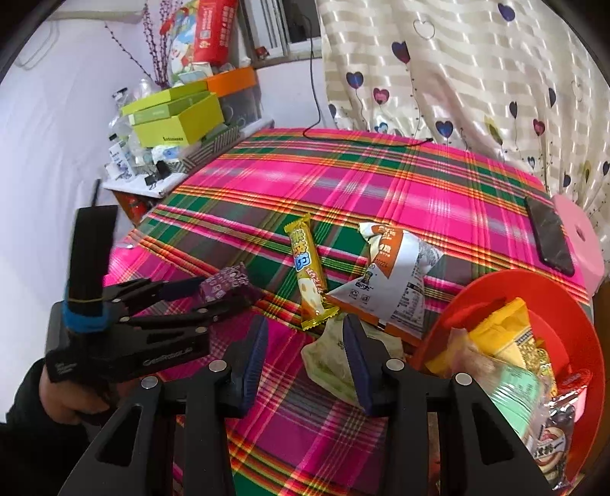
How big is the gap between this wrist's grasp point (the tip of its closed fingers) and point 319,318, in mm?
62

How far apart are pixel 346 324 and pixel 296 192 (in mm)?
270

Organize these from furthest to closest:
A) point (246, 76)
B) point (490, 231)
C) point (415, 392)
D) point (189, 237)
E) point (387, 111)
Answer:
point (246, 76) > point (387, 111) > point (189, 237) > point (490, 231) > point (415, 392)

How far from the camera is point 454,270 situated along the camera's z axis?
211 mm

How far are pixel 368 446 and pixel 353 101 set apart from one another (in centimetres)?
65.3

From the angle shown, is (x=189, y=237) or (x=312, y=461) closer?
(x=312, y=461)

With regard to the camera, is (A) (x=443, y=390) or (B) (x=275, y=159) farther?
(B) (x=275, y=159)

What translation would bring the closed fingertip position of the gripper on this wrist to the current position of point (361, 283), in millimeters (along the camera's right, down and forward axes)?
(42, -18, 43)

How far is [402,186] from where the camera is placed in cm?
32.1

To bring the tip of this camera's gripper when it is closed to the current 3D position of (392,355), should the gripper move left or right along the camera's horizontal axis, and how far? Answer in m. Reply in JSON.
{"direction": "right", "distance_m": 0.063}

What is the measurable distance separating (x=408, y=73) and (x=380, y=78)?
7.8 centimetres

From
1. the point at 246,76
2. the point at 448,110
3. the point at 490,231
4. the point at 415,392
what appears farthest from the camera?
the point at 246,76

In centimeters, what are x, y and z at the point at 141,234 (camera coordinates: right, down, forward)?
(-29.6, -4.5, 35.0)

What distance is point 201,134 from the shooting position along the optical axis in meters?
0.508

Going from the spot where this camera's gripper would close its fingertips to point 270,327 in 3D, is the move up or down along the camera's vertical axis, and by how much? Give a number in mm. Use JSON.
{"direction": "down", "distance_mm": 25}

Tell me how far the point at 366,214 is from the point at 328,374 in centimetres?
20.2

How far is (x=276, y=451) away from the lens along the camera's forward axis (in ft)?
0.432

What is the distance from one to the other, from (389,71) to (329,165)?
0.356 meters

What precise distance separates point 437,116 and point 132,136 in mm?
901

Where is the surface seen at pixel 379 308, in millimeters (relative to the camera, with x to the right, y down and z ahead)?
(59, 39, 175)

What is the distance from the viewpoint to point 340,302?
186 millimetres

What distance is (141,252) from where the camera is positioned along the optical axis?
31.4 centimetres

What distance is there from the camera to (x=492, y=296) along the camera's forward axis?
0.161 m

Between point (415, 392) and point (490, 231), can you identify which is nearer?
point (415, 392)

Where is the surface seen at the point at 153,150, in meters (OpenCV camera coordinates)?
(-0.423, -0.304, 0.505)

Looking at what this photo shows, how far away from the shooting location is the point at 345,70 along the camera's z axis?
1.373ft

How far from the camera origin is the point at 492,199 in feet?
0.915
